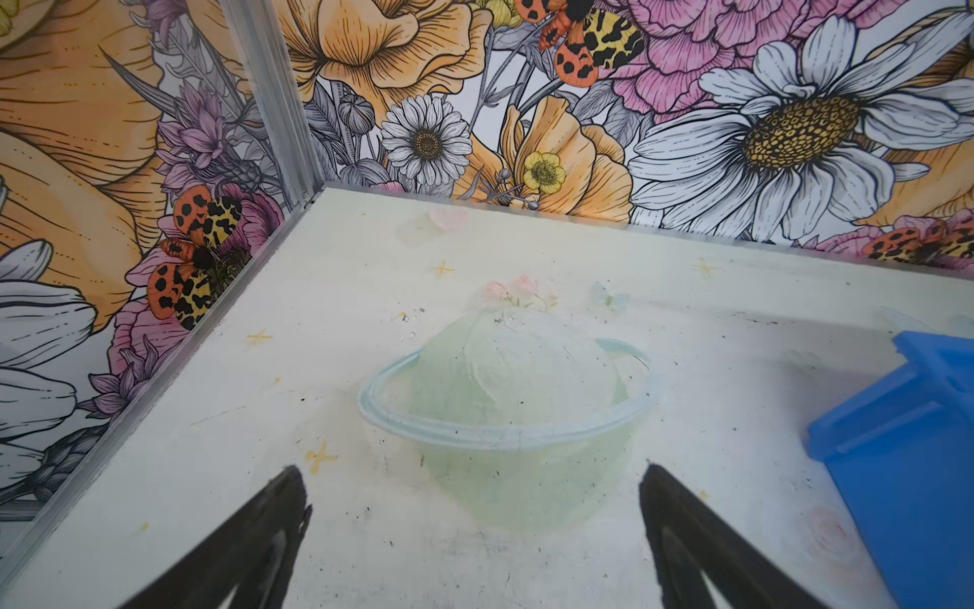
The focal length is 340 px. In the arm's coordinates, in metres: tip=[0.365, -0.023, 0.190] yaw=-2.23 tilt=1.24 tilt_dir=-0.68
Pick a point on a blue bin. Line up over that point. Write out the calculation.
Blue bin: at (877, 438)
Spot straight below the gripper: (459, 583)
Error right in the image ≈ 0.286 m
Error up in the image ≈ 0.067 m
Image right, in the arm's axes = (cos(yaw), sin(yaw)) = (cos(-2.23), sin(-2.23)) = (-0.612, -0.790)
Image up, in the arm's axes = (-sin(yaw), cos(yaw)) = (0.790, -0.612)
Move = error right × image right + error up × image up = 0.286 × (-0.612, -0.790) + 0.067 × (0.790, -0.612) = (-0.122, -0.267) m
New position = tip + move = (0.365, -0.023) + (-0.122, -0.267) = (0.243, -0.290) m
Distance to move = √((-0.122)² + (-0.267)²) = 0.294 m
Lined up before the move (within 0.02 m)? 0.294 ≥ 0.02, so no
